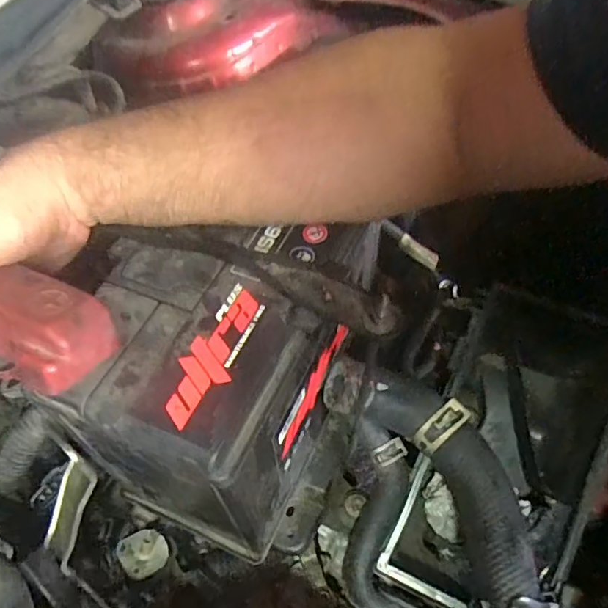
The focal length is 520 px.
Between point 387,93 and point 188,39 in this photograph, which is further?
point 188,39

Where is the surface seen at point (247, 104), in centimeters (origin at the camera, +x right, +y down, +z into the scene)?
(-2.9, -10.0, 27.0)

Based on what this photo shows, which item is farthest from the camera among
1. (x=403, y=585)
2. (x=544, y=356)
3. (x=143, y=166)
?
(x=544, y=356)

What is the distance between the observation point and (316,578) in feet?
1.53

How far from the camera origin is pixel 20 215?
24.8 cm

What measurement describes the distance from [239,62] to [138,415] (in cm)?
33.8

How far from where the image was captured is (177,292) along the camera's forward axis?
292 millimetres

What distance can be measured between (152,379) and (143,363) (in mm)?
12

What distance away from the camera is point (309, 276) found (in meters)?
0.29

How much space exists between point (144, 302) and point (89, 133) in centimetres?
8.9

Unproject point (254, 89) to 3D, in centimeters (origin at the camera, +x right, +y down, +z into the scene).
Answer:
(-2.5, -11.0, 27.5)

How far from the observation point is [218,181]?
0.27 metres

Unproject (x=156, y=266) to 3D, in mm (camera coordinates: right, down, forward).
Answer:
(-85, -21, 304)

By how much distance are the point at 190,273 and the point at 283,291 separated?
2.21 inches

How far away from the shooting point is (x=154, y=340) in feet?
0.89

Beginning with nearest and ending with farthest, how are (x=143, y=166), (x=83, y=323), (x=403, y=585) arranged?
1. (x=83, y=323)
2. (x=143, y=166)
3. (x=403, y=585)

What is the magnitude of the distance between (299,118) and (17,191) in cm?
14.0

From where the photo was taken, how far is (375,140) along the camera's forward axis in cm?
27.3

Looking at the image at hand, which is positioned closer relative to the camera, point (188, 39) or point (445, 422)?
point (445, 422)

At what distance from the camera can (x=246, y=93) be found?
0.898ft

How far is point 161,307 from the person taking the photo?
28.6 cm

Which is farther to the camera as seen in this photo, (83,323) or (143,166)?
(143,166)

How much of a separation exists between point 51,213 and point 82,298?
50 mm
